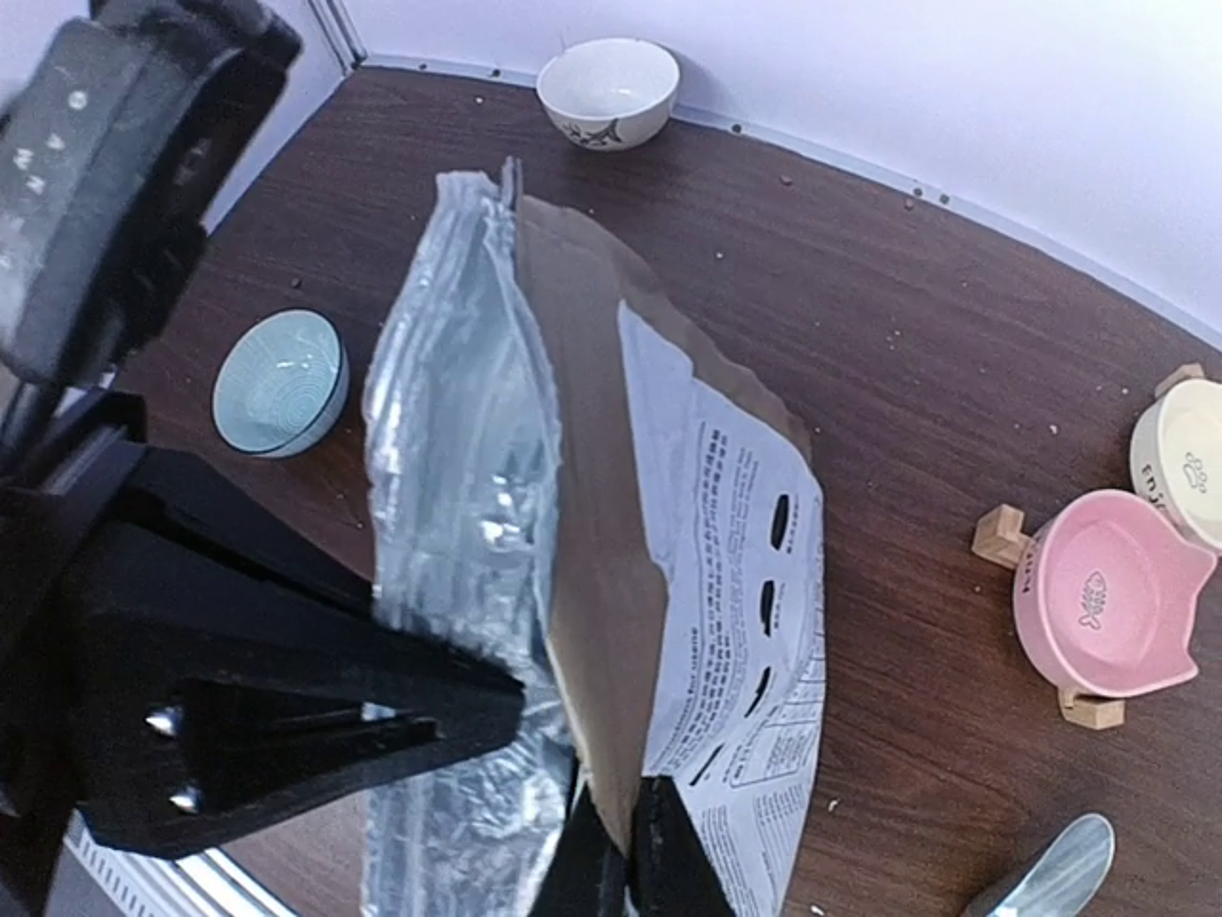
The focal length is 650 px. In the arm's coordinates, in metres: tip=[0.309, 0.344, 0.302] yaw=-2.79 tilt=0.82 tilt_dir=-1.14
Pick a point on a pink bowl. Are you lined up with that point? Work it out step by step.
Pink bowl: pixel (1110, 581)
Going straight down, the gripper lands at: (673, 737)
Gap right in the picture ≈ 0.290 m
Gap up in the picture ≈ 0.064 m
Picture right, in the arm's axes = (cos(yaw), sin(yaw)) = (cos(-2.79), sin(-2.79)) = (-0.939, -0.344)
Picture up, in the arm's axes = (-sin(yaw), cos(yaw)) = (0.344, -0.939)
Move = gap right * picture right + gap up * picture up = 0.290 * (-0.939, -0.344) + 0.064 * (0.344, -0.939) = (-0.250, -0.160) m
Target = tip + move = (0.309, 0.344) + (-0.250, -0.160) = (0.059, 0.184) m
Distance to move = sqrt((-0.250)^2 + (-0.160)^2) = 0.297 m
Lined up (within 0.02 m)? 0.297 >= 0.02, so no
